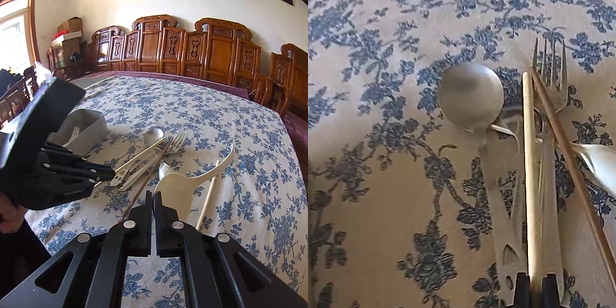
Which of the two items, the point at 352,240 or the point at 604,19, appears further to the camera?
the point at 604,19

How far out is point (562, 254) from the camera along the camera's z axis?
0.542 ft

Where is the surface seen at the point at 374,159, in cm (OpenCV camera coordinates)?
(-5.9, 0.2, 22.1)

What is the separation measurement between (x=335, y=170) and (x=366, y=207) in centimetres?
4.2

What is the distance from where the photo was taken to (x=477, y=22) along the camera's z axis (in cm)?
30.4

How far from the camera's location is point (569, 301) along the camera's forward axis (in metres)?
0.15

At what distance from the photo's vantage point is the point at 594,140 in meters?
0.21

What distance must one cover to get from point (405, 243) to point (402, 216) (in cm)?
1.7

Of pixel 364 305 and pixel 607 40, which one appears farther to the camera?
pixel 607 40

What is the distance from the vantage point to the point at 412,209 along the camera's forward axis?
0.19 metres

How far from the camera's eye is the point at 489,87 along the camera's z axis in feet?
0.72

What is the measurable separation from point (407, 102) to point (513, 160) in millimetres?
95

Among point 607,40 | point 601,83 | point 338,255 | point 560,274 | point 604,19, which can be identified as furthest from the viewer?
point 604,19

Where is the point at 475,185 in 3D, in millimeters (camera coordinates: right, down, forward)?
(8, 19, 198)

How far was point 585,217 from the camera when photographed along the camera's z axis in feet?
0.58

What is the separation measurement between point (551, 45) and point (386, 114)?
5.76 inches

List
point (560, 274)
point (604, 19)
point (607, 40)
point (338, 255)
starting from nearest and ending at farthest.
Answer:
point (560, 274)
point (338, 255)
point (607, 40)
point (604, 19)

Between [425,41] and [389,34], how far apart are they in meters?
0.05

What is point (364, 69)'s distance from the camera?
0.28m

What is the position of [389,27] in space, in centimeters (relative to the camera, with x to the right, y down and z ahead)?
(-7.8, -12.8, 31.9)

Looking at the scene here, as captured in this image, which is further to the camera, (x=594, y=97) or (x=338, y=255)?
(x=594, y=97)

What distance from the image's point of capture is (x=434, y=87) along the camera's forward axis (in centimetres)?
25.3
